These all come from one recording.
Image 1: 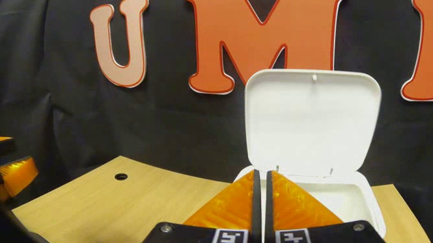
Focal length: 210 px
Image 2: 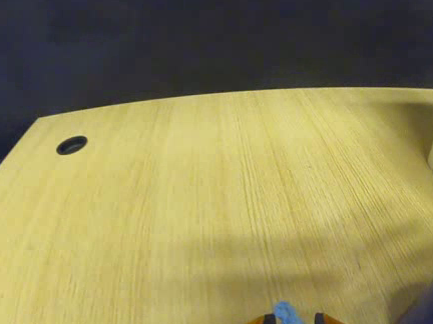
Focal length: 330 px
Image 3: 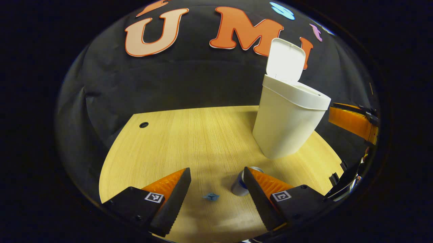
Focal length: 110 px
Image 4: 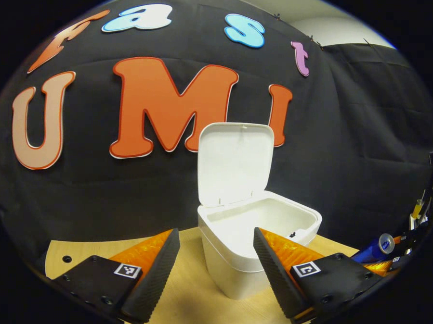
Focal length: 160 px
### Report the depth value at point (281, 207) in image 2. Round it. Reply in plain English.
Around 36 cm.

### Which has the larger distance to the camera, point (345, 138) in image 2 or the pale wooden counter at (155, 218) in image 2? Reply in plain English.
It's point (345, 138) in image 2.

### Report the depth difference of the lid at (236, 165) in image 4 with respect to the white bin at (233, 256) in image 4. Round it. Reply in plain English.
17 cm.

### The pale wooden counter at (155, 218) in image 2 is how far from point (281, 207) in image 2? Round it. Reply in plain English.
Best guess: 15 cm.

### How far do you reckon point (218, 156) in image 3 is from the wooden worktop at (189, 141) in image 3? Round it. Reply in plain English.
Just about 13 cm.

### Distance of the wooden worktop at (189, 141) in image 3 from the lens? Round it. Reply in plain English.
Around 40 cm.

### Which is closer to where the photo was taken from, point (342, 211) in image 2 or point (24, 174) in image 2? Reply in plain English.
point (342, 211) in image 2

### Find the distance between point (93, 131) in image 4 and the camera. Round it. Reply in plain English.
The camera is 30 cm from point (93, 131) in image 4.

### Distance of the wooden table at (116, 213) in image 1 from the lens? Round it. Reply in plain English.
It's about 52 cm away.

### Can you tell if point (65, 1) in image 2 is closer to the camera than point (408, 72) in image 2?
yep

